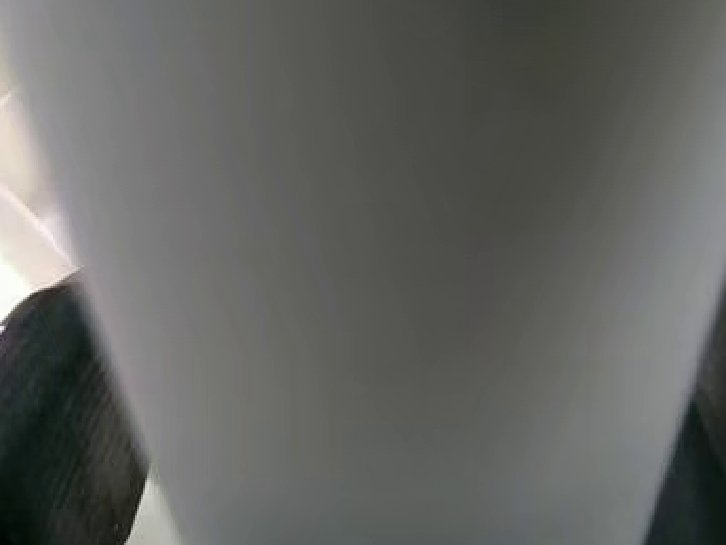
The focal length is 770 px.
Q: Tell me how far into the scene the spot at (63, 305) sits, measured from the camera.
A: Approx. 6.3 centimeters.
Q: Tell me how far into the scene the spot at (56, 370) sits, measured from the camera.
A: Approx. 6.0 centimeters.
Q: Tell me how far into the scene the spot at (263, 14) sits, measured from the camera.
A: Approx. 3.6 centimeters.
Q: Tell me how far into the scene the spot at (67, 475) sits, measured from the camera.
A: Approx. 6.6 centimeters.
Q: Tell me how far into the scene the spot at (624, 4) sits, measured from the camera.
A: Approx. 4.0 centimeters.
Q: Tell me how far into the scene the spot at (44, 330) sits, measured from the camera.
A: Approx. 6.1 centimeters.
